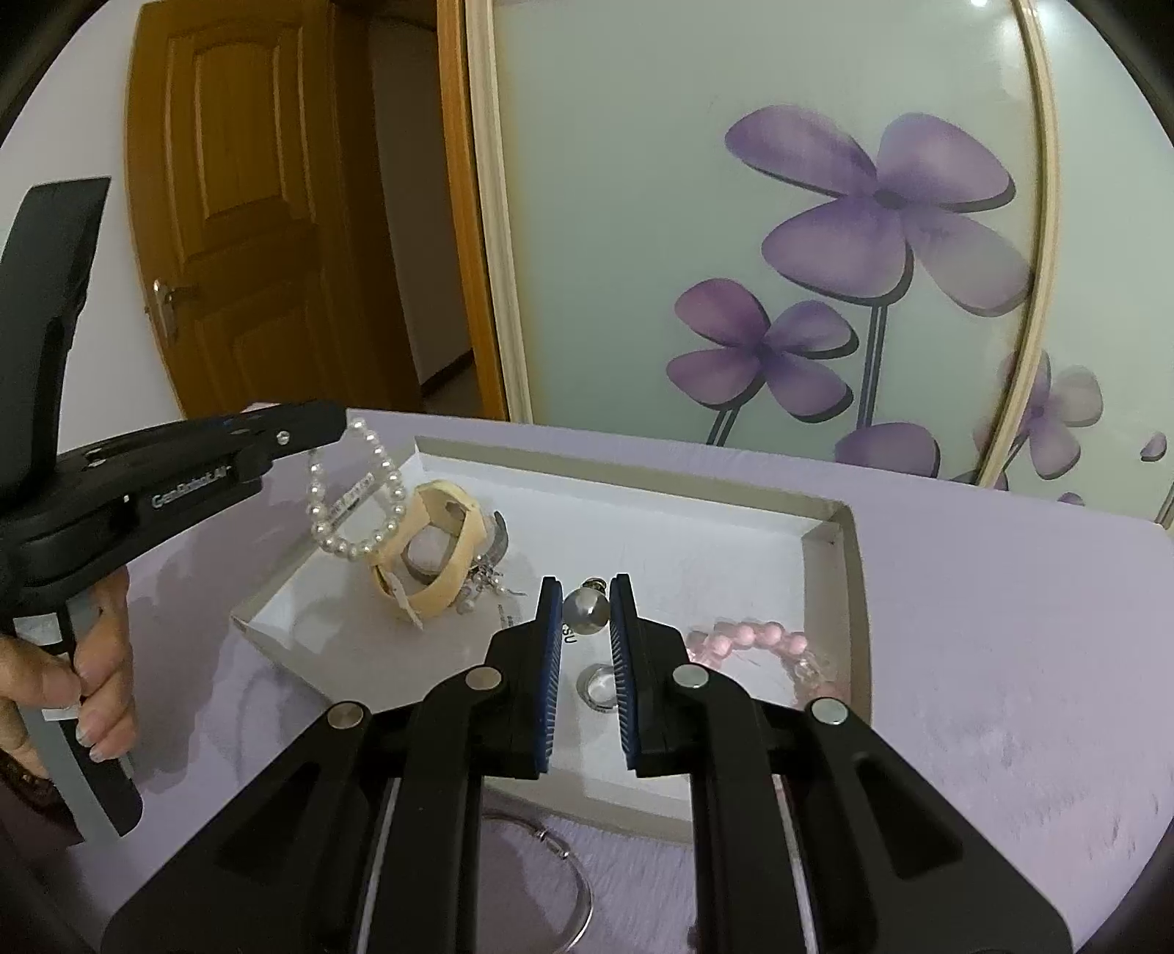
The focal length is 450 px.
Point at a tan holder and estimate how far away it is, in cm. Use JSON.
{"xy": [430, 501], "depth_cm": 24.8}
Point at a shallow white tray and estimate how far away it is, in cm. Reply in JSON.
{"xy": [706, 551], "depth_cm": 24.2}
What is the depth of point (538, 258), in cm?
60.8
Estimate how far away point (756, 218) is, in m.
0.48
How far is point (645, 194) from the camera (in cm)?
51.0
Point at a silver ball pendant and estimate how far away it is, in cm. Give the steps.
Location: (585, 610)
Endpoints: (586, 585), (586, 635)
Apparent size = 635 − 585 = 50 px
True size ≈ 1.4 cm
Distance from the camera = focal length × true size / apparent size = 450 × 1.4 / 50 = 12.6 cm
